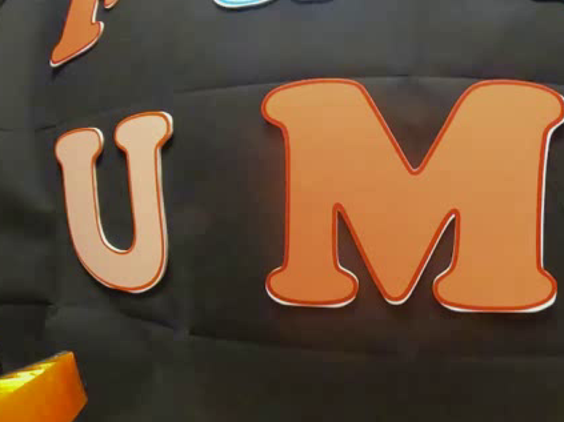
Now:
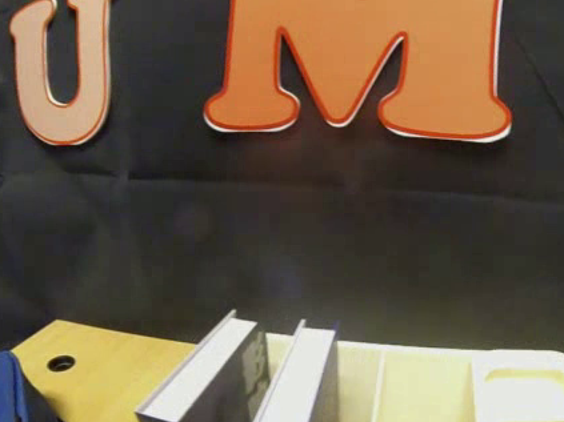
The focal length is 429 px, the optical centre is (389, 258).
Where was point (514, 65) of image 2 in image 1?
[557, 231]
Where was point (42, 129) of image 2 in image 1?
[97, 270]
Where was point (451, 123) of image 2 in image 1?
[501, 296]
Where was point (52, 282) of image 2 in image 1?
[110, 411]
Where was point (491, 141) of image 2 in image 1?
[538, 310]
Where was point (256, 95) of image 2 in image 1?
[316, 271]
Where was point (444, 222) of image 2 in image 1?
[496, 380]
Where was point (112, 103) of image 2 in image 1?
[170, 260]
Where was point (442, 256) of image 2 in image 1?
[494, 408]
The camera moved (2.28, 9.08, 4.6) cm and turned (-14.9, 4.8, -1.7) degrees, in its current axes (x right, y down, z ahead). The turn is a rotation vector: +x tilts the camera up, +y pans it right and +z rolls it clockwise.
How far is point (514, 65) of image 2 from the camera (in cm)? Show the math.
Match in image 1: (557, 231)
Lens distortion: too large to triangulate
Depth by eye ≈ 41.4 cm
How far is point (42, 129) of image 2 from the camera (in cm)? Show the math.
Match in image 1: (97, 270)
Lens distortion: too large to triangulate
Depth by eye ≈ 47.0 cm
